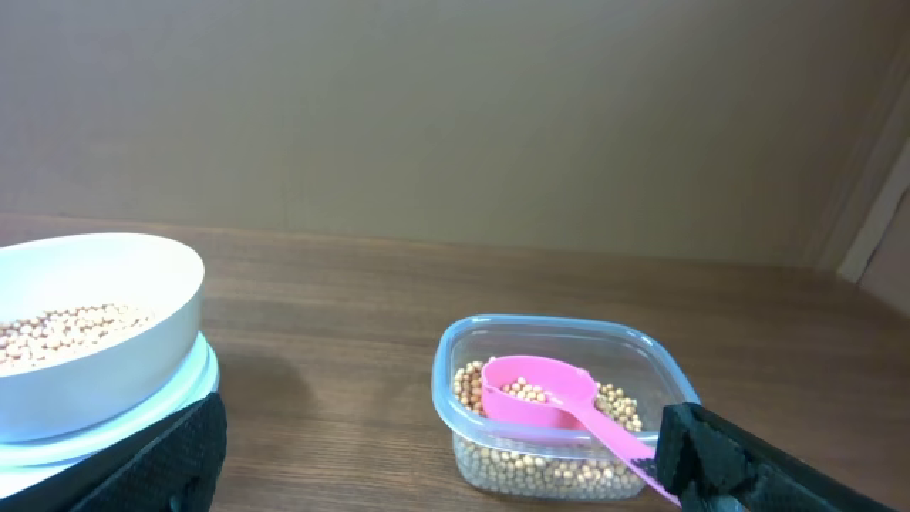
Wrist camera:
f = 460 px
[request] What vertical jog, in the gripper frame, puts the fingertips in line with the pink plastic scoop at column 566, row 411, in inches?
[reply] 4.6 inches down
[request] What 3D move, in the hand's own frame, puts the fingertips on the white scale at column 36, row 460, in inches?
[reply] 8.5 inches to the left, 4.9 inches down, 3.9 inches forward
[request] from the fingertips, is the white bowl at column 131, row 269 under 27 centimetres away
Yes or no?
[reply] No
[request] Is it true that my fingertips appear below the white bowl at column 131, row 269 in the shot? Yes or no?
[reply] Yes
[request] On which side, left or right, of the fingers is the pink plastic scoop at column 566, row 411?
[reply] Right
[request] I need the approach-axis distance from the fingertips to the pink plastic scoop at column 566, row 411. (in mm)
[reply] 127 millimetres
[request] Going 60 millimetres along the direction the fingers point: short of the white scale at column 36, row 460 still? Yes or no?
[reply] Yes
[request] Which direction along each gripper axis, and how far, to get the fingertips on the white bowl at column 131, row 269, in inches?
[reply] 9.8 inches to the left, 3.4 inches down, 9.6 inches forward
